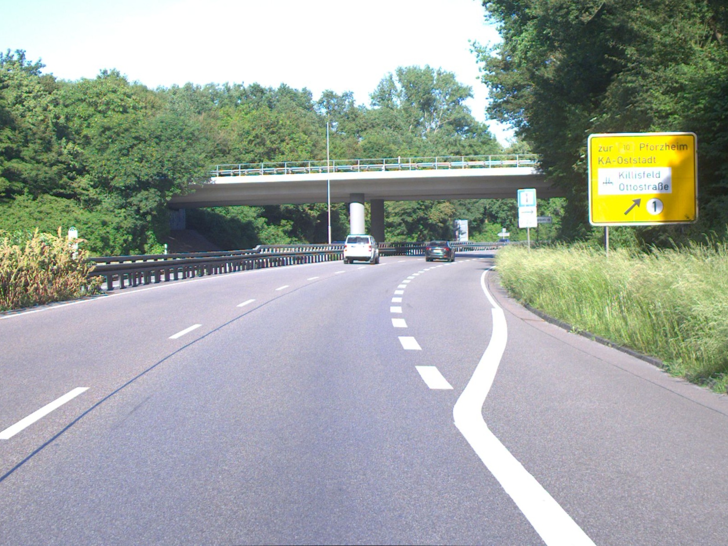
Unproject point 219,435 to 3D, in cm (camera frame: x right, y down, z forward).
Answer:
(-105, 117, 1130)

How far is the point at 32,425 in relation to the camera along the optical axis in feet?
37.6

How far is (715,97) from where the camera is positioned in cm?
3726

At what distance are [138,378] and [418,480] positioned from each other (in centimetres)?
611

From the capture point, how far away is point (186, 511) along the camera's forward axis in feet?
26.9

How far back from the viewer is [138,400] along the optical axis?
523 inches

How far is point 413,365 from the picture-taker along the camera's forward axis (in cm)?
1771

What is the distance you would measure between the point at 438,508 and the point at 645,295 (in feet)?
49.7

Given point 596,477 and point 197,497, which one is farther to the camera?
point 596,477

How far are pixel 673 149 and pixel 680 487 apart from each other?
91.6ft

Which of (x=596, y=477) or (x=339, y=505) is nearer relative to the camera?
(x=339, y=505)

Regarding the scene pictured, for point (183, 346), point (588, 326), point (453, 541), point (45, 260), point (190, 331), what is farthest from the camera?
point (45, 260)

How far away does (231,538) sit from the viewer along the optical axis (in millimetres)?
7599

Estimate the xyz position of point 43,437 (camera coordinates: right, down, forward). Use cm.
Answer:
(-224, 115, 1087)

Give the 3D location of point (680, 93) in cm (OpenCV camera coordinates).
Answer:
(812, -458, 4005)

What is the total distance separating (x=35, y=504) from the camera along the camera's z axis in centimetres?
836

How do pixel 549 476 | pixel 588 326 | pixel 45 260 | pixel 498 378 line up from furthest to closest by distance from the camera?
pixel 45 260, pixel 588 326, pixel 498 378, pixel 549 476

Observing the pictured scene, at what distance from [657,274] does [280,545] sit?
15218 millimetres

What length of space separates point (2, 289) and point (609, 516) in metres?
22.1

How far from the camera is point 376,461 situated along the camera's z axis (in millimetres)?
10189

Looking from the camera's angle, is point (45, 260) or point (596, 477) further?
point (45, 260)

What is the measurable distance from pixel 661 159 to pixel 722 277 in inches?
734

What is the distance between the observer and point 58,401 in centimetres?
1296
